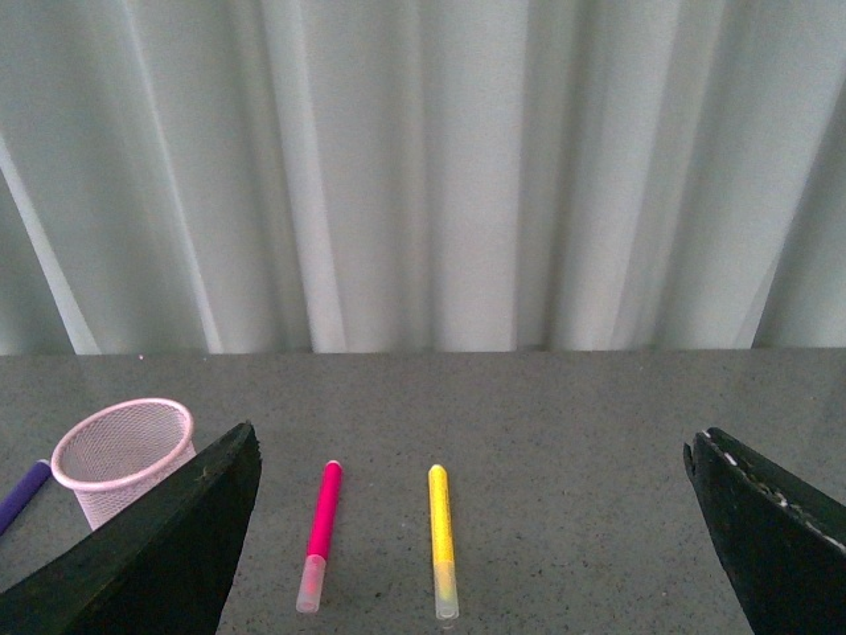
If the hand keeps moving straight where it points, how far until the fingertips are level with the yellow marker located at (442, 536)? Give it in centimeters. That'd be 18.7 cm.
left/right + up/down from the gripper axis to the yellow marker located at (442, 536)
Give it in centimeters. The gripper should go 0.6 cm to the right and 26.8 cm down.
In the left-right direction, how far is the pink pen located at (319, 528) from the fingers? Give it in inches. About 3.5 in to the left.
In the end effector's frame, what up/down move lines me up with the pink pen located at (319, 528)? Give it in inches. In gripper coordinates, the vertical correction needed to align with the pink pen located at (319, 528) is 10.6 in down.
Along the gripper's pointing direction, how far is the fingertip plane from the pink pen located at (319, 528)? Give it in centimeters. It's 19.4 cm.
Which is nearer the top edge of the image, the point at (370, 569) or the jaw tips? The jaw tips are closer to the top edge than the point at (370, 569).
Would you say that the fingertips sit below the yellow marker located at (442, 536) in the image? No.
